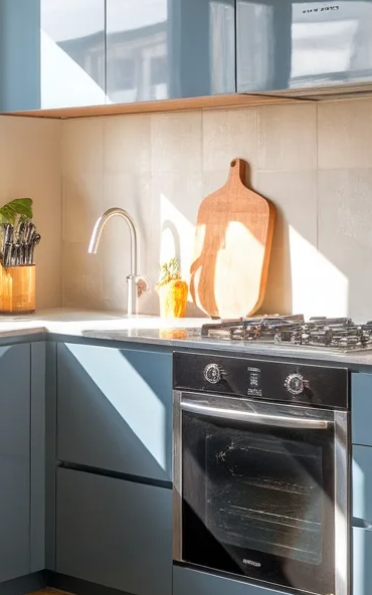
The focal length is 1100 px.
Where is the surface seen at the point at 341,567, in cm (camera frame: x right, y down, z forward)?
(41, 72, 294)

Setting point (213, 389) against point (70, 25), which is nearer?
point (213, 389)

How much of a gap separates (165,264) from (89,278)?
0.45 m

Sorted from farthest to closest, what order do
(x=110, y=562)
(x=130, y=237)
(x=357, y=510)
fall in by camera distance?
(x=130, y=237) > (x=110, y=562) > (x=357, y=510)

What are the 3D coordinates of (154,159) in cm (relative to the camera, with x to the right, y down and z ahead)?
(-12, -52, 413)

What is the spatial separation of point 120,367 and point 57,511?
1.90ft

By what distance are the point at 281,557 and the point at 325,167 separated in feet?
4.25

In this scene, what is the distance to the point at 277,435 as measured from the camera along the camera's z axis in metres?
3.05

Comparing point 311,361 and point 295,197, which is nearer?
point 311,361

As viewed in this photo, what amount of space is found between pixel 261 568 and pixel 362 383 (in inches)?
25.6

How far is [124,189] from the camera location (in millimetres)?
4251

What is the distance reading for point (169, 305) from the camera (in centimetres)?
394

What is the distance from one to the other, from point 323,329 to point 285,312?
1.78ft

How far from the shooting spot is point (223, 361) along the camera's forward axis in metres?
3.16

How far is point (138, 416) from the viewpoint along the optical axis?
135 inches

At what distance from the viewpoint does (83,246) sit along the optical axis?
14.5 feet

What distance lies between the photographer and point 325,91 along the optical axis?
11.1ft

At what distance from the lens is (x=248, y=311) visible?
149 inches

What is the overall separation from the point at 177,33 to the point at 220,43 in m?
0.19

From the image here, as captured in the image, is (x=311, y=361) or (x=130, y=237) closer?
(x=311, y=361)

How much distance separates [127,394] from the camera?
11.3ft

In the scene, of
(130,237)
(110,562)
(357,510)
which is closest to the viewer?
(357,510)

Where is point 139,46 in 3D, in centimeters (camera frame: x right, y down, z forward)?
(-16, -84, 364)
